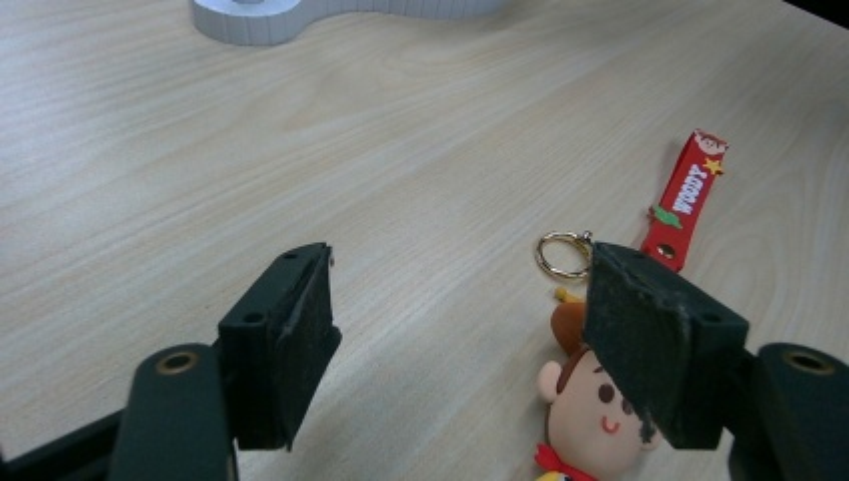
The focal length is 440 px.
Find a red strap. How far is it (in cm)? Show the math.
Position in the image: (673, 215)
Edges: (664, 191), (701, 206)
Size in pixels = sqrt((701 - 664)^2 + (206 - 191)^2) = 40 px
True size: about 1.7 cm
Distance = focal length * true size / size in pixels = 440 * 1.7 / 40 = 18.7 cm
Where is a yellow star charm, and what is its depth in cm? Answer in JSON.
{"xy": [711, 165], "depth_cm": 20.4}
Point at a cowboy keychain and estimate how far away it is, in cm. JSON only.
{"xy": [599, 429], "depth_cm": 10.8}
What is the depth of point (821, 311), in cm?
17.5
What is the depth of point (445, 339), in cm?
13.9
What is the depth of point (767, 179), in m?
0.229
